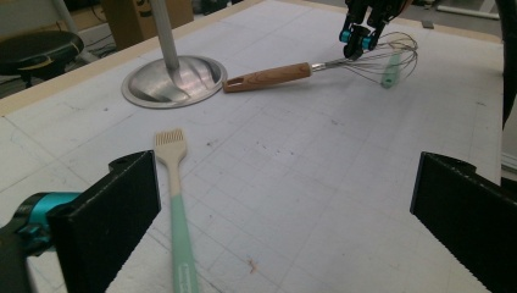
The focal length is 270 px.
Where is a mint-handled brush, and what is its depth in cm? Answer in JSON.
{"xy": [170, 139], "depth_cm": 28.2}
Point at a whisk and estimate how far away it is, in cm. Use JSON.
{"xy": [392, 59], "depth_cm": 42.0}
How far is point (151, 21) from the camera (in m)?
1.497
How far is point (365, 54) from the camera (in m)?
0.443
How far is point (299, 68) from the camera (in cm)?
34.8
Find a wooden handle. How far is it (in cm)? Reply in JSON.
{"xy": [255, 81], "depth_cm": 35.2}
